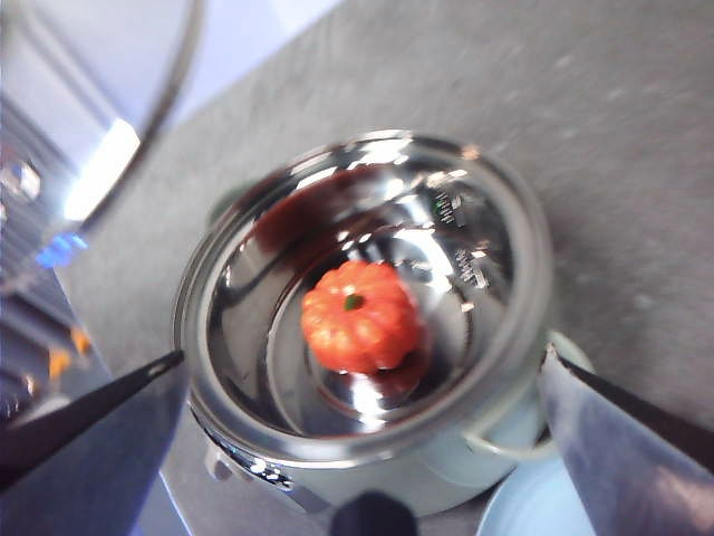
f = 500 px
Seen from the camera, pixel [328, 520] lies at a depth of 25.3 cm.
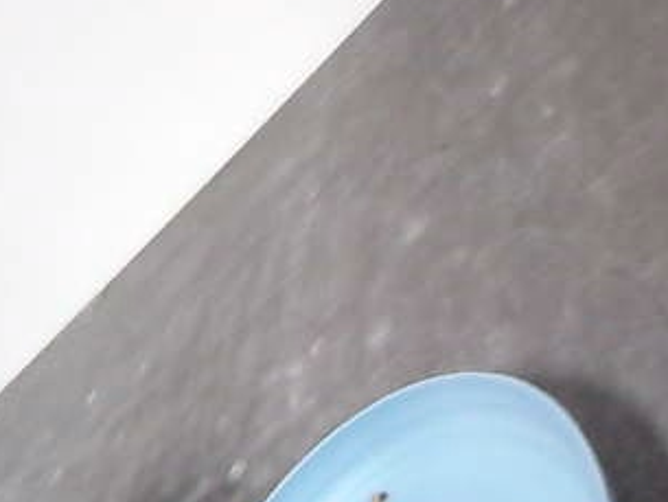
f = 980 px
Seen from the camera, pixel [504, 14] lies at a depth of 55.7 cm.
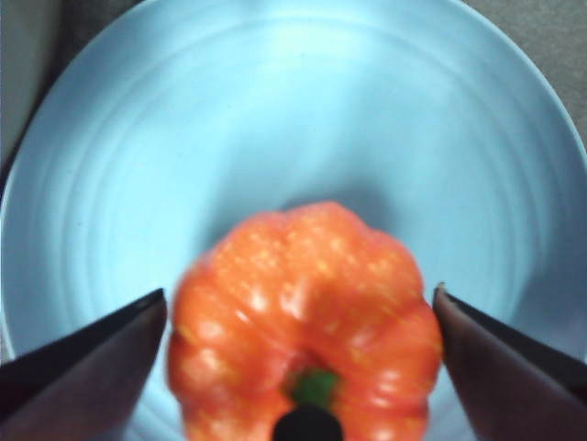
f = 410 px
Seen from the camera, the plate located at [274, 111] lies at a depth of 16.4 cm.
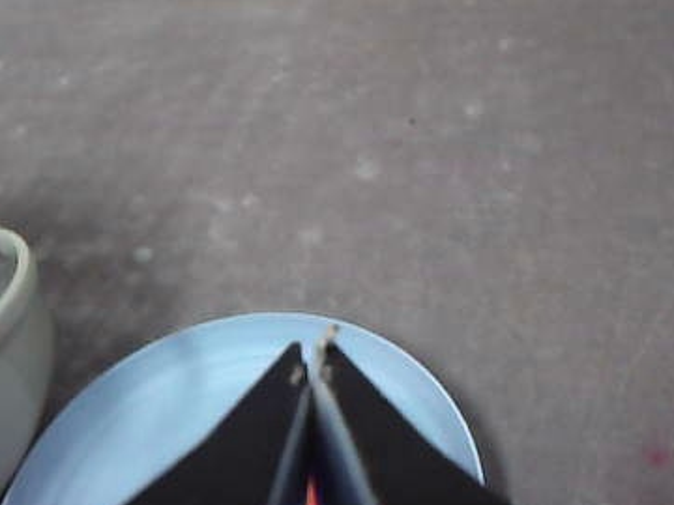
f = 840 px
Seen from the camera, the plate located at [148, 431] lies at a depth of 39.8 cm.
